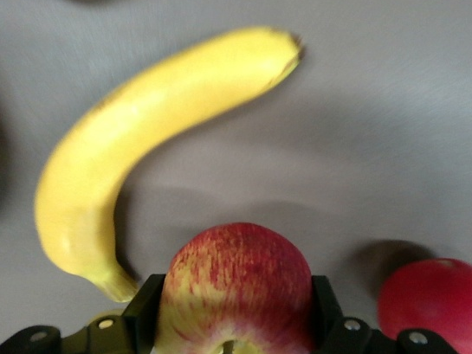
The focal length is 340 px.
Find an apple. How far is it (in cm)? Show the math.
Pixel: (236, 295)
Edge pixels: (160, 300), (312, 300)
Span in the image = 312 - 160 = 152 px
Real span ≈ 6.1 cm
Depth = focal length * real span / span in the image = 340 * 6.1 / 152 = 13.6 cm
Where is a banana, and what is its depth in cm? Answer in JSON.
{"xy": [145, 136], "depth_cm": 16.5}
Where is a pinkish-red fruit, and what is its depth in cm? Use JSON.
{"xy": [451, 313], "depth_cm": 17.5}
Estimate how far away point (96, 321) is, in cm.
11.2
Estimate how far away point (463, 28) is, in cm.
19.7
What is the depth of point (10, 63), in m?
0.187
